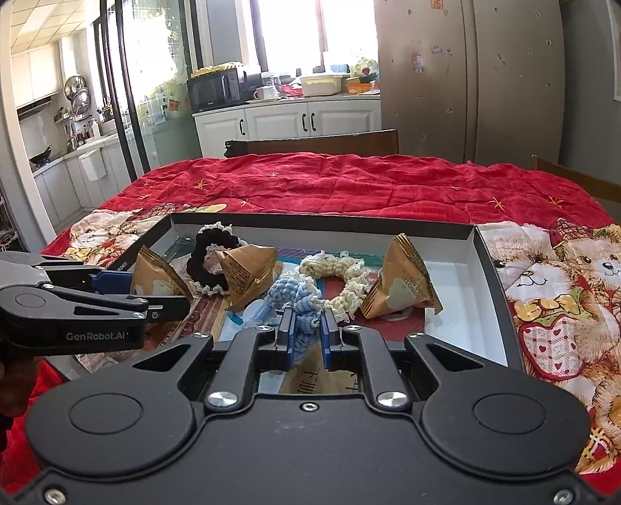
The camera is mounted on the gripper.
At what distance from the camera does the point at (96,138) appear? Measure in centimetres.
Approximately 261.7 cm.

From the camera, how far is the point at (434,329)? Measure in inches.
Approximately 7.1 in.

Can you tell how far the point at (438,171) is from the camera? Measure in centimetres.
Approximately 42.0 cm.

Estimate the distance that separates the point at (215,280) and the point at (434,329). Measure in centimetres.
Approximately 17.2 cm.

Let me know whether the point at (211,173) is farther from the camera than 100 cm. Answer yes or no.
No.

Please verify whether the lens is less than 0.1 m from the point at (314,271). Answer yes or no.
No.

